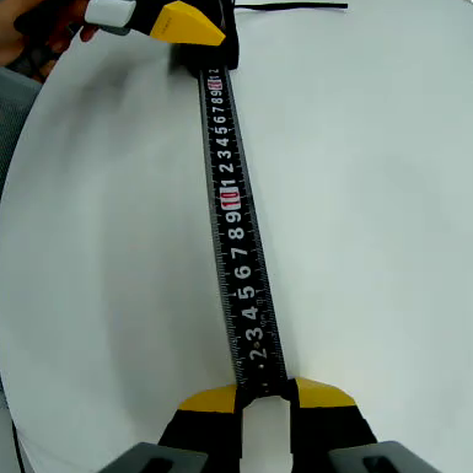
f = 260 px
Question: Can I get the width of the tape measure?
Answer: About 2.2 centimetres.

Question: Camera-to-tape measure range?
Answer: About 11.5 centimetres.

